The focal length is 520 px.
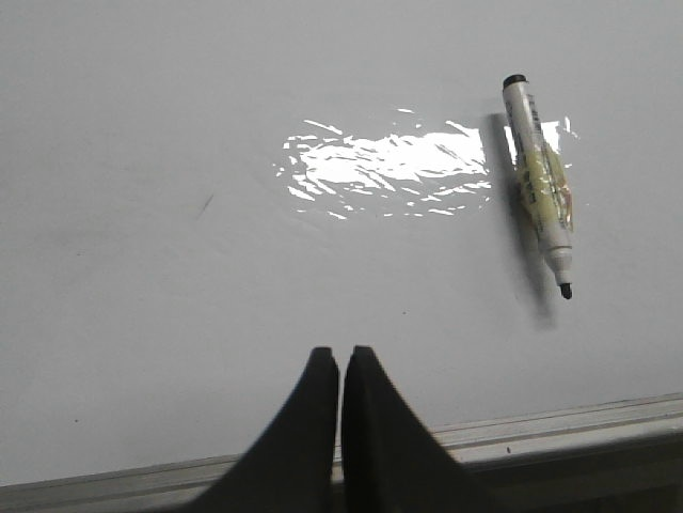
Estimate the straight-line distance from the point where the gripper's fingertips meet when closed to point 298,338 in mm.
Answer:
153

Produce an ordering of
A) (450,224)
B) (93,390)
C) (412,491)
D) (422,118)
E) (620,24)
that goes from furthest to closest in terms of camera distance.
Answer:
(620,24) → (422,118) → (450,224) → (93,390) → (412,491)

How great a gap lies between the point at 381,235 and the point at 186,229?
0.106 m

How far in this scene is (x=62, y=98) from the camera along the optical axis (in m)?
0.307

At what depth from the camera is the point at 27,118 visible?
30.2 centimetres

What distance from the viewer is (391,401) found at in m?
0.090

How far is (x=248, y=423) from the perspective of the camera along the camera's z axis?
251 millimetres

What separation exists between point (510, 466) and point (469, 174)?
15.5 centimetres

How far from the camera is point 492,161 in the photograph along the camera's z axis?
1.023ft

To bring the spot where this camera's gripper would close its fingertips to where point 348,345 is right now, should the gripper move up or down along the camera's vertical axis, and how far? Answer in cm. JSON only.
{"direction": "down", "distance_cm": 2.3}

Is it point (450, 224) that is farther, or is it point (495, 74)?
point (495, 74)

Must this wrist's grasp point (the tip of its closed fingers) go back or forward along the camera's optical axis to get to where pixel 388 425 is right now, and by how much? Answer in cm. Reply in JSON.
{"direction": "back", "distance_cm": 3.5}

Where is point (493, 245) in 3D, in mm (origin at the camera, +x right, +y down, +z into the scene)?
(84, 6, 292)

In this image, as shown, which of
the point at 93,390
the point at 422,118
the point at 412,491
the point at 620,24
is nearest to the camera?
the point at 412,491

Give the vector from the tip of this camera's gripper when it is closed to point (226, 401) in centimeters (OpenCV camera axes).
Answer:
(-5.5, 4.7, 13.8)

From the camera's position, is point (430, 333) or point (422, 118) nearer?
point (430, 333)

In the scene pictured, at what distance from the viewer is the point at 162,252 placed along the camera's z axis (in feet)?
0.912

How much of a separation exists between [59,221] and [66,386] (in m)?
0.086

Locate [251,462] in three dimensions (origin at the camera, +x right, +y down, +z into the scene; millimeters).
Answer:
(-12, 30, 71)

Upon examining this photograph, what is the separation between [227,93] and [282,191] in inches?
2.86

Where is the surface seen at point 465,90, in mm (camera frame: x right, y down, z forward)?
(77, -90, 329)

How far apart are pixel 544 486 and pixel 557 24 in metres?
0.282

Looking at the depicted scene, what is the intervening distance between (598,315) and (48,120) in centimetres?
32.2

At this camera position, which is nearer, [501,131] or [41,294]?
[41,294]

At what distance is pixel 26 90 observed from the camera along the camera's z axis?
30.8cm

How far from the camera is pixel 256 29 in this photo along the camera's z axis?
33.5 cm

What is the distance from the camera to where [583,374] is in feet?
0.885
